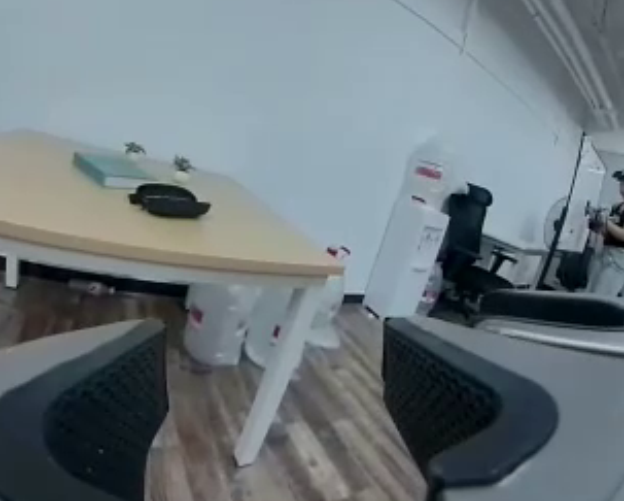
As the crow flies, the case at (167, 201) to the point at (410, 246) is 6.1 feet.
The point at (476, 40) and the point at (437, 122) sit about 2.9 feet from each other.
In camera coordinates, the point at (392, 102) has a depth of 6.2 feet.
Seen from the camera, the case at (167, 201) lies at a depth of 2.1 feet.
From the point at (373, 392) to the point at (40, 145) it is 5.9 feet.
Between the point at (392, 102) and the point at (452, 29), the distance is 3.0 feet.
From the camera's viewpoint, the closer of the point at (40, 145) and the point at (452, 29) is the point at (40, 145).
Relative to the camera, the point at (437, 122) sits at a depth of 7.2 feet.
